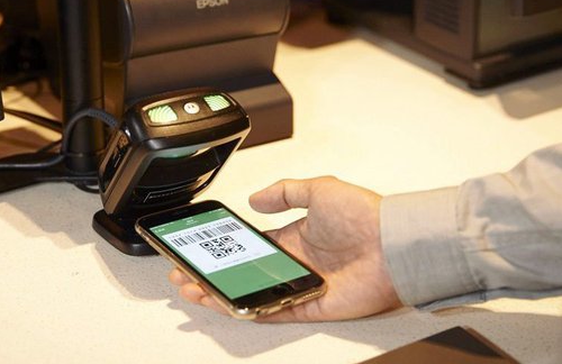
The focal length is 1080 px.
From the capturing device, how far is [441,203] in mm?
867

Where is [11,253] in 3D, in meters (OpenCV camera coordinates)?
(-0.24, 0.07, 0.98)

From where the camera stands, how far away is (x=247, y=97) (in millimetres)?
1162

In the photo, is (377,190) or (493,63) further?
(493,63)

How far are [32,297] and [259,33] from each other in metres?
0.40

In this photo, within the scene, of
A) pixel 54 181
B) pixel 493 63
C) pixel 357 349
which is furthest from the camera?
pixel 493 63

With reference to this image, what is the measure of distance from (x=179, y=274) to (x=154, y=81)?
0.88 feet

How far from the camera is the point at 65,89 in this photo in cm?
107

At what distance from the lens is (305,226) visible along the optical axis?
3.16 ft

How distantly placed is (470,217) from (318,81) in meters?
0.52

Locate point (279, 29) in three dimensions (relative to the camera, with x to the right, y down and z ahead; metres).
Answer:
(0.00, -0.16, 1.16)

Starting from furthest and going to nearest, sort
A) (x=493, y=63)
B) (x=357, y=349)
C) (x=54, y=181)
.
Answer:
(x=493, y=63)
(x=54, y=181)
(x=357, y=349)

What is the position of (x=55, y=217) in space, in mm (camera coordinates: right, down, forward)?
(-217, 34, 1033)

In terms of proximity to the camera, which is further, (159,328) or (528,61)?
(528,61)

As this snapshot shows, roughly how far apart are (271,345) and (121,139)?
0.23 m

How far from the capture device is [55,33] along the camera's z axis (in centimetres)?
116

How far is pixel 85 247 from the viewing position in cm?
99

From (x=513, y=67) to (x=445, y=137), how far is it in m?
0.18

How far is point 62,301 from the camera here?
2.98 feet

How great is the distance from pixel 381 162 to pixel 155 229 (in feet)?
0.99

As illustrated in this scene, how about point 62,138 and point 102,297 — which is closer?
point 102,297

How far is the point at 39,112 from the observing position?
1225 mm

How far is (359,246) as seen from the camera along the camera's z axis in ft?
3.00
